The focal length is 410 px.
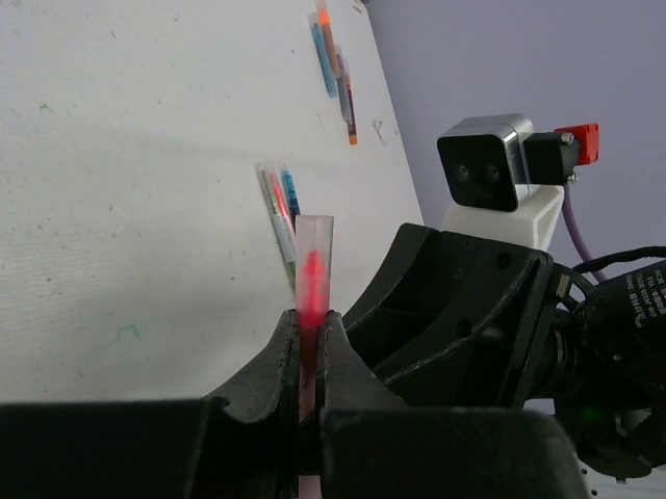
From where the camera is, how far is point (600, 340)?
0.205 meters

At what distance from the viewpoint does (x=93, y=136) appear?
267mm

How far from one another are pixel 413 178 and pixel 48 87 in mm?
619

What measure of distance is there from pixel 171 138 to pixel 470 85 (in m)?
0.570

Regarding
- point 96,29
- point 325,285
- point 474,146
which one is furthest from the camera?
point 96,29

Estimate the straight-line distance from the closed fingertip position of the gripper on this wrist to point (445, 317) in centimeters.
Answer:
5.4

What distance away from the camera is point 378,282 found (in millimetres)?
202

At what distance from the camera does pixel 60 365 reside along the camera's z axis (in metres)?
0.222

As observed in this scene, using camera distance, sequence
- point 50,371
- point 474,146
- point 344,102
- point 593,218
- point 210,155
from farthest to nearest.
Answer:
point 593,218, point 344,102, point 210,155, point 50,371, point 474,146

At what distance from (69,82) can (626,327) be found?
1.168 ft

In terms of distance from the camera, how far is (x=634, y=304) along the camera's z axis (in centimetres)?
19.5

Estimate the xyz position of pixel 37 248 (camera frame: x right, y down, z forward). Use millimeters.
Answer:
(-170, -2, 226)

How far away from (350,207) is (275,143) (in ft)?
0.457

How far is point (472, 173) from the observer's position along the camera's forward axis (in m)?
0.198

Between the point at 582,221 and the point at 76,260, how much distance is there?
677 millimetres

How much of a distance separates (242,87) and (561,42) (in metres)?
0.526

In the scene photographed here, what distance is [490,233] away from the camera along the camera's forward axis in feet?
0.658

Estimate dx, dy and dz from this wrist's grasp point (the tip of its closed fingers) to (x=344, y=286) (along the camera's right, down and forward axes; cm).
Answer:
(1.4, 1.4, 32.4)

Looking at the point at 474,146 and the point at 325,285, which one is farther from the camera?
the point at 474,146

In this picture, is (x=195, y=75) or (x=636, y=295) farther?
(x=195, y=75)

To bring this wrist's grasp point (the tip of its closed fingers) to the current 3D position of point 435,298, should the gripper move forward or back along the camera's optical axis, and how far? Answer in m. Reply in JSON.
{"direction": "forward", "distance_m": 0.052}

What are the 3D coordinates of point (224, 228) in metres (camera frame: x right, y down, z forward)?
(-0.097, -0.021, 0.342)

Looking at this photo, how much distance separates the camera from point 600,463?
0.237 m

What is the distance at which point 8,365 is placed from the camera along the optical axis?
8.02 inches

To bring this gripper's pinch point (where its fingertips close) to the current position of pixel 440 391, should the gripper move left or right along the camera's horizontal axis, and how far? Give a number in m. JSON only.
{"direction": "right", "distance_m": 0.048}

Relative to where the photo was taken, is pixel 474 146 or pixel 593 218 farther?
pixel 593 218

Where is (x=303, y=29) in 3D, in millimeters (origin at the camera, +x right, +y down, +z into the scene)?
(-48, -296, 533)
